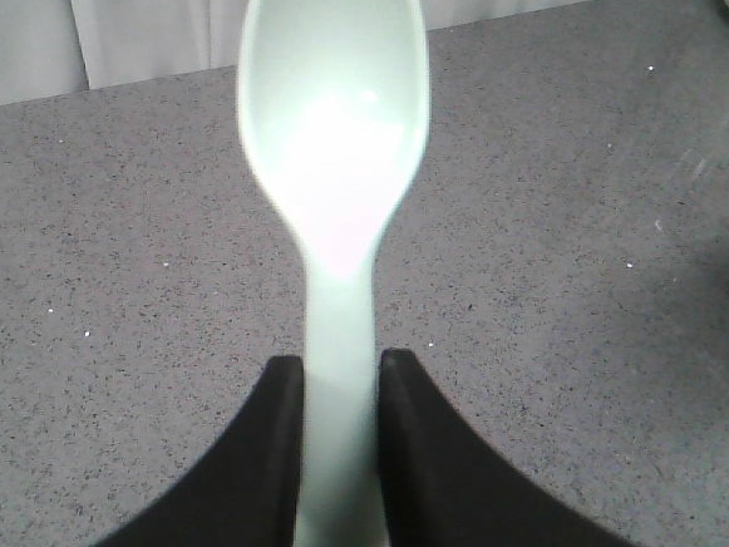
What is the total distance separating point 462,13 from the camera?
80.3 centimetres

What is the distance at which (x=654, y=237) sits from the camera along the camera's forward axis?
0.60 meters

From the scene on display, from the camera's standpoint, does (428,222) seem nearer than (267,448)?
No

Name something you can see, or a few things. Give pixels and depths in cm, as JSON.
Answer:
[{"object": "spoon", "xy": [333, 129], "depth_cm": 15.6}]

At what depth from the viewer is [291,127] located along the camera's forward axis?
0.15 metres

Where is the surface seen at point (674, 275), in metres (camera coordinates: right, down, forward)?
(0.278, 0.001, 0.577)

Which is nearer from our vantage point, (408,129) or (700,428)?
(408,129)

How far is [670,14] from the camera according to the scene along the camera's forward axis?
88.2 centimetres

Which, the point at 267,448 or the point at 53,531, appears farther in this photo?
the point at 53,531

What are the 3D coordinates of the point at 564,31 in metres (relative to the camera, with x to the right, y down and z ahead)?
(0.263, -0.320, 0.823)

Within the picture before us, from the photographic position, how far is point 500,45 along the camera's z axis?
0.79 meters

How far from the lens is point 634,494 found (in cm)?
45.1

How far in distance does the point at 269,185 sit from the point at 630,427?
428 millimetres

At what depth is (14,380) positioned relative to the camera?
440 mm

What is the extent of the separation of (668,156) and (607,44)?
21.9cm

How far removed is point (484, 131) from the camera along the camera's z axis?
67.8 cm

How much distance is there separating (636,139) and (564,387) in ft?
1.12

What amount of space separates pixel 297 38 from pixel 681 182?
2.003 ft
